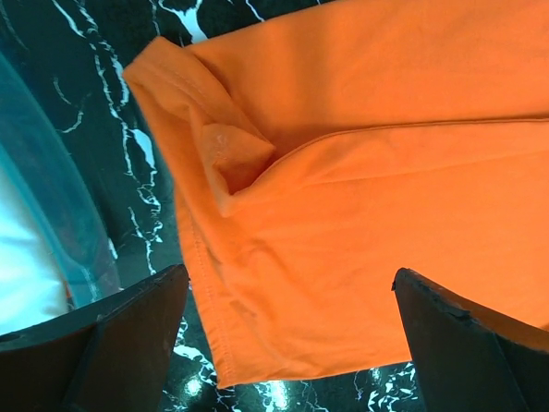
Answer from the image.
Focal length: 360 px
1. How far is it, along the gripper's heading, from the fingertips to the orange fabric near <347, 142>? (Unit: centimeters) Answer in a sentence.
The forward offset of the orange fabric near <347, 142> from the gripper's fingertips along the approach axis is 10.9 cm.
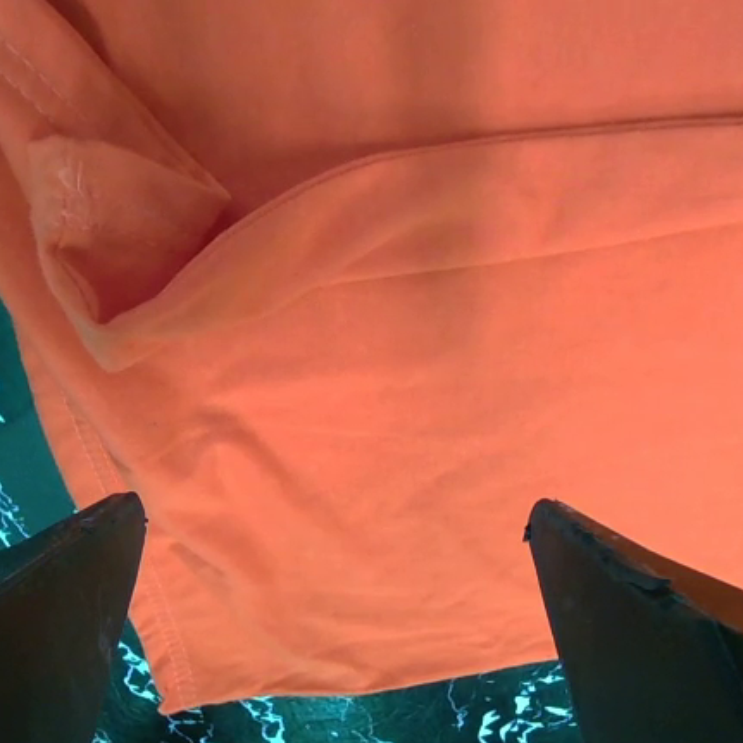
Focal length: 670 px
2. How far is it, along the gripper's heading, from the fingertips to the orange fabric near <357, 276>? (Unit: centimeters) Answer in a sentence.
The forward offset of the orange fabric near <357, 276> from the gripper's fingertips along the approach axis is 7.4 cm.
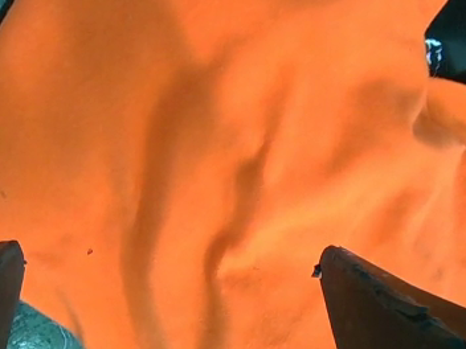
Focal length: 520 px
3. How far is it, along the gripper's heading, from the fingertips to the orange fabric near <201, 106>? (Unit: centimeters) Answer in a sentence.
The forward offset of the orange fabric near <201, 106> from the gripper's fingertips along the approach axis is 3.8 cm.
